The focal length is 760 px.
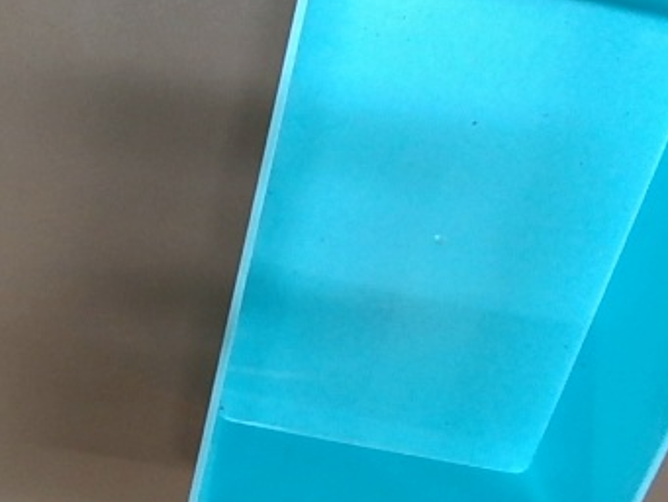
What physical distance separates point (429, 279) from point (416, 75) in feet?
0.40

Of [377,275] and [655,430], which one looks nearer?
[655,430]

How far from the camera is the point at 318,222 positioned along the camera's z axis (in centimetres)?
46.1

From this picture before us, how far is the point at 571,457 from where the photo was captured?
484 mm

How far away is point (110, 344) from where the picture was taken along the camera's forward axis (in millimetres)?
472

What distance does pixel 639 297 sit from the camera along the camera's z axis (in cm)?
45.8

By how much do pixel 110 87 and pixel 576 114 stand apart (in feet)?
0.87

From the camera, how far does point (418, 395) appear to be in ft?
1.65

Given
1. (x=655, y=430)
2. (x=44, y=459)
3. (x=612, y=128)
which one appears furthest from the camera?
(x=44, y=459)

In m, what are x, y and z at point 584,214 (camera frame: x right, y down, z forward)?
(0.146, -0.020, 0.477)

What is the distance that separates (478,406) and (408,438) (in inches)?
1.99

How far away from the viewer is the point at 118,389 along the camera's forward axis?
48.2cm

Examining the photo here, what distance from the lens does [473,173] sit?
1.516ft

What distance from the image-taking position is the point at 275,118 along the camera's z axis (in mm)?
346

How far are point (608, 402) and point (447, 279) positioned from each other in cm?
11.6

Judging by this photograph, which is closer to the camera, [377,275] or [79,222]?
[79,222]

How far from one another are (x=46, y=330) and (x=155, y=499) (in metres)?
0.14

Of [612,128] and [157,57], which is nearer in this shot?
[157,57]

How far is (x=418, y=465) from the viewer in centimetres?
50.7

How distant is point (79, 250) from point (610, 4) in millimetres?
327

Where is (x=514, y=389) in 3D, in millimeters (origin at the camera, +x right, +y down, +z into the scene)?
(116, 91, 509)

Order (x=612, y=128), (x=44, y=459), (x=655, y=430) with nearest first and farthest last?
(x=655, y=430), (x=612, y=128), (x=44, y=459)

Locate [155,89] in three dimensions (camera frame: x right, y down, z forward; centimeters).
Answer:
(-10.1, -9.2, 42.8)
